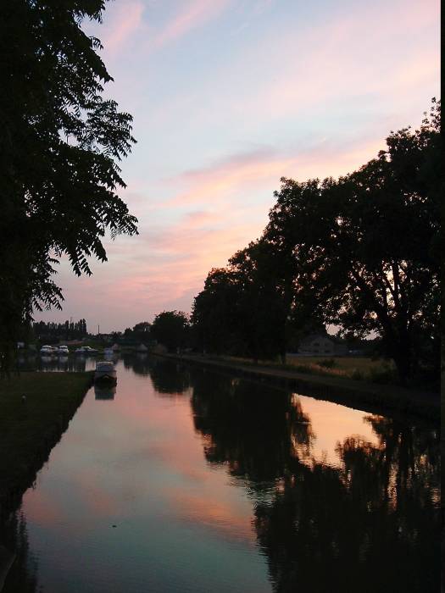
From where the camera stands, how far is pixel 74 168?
20.4 ft

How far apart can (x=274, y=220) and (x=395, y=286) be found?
834cm

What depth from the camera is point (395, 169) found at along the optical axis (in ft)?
91.5

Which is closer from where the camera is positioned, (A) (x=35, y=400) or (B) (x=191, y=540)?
(B) (x=191, y=540)

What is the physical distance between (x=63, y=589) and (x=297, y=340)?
6651 centimetres

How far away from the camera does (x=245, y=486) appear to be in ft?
43.5

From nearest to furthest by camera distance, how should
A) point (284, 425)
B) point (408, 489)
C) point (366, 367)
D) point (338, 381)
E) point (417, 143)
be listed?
point (408, 489)
point (284, 425)
point (417, 143)
point (338, 381)
point (366, 367)

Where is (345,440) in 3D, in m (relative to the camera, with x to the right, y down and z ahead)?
(4.14, 4.86, 19.66)

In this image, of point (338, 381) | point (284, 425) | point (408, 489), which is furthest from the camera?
point (338, 381)

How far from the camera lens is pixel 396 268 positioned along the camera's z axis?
33875 millimetres

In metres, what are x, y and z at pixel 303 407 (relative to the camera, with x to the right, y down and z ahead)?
(4.11, 5.63, 29.48)

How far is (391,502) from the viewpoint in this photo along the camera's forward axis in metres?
12.1

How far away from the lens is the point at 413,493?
12789mm

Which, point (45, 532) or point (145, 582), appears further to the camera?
point (45, 532)

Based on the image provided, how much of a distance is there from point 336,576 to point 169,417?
710 inches

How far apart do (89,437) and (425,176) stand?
14977 millimetres

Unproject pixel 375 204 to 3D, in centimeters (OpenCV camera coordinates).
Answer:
(716, -429, 2727)

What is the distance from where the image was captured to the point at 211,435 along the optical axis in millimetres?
20609

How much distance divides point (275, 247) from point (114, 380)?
51.3ft

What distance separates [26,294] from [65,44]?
3671 mm

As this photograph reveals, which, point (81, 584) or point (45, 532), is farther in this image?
point (45, 532)

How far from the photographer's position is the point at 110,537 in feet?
32.1

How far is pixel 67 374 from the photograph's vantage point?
50.6m
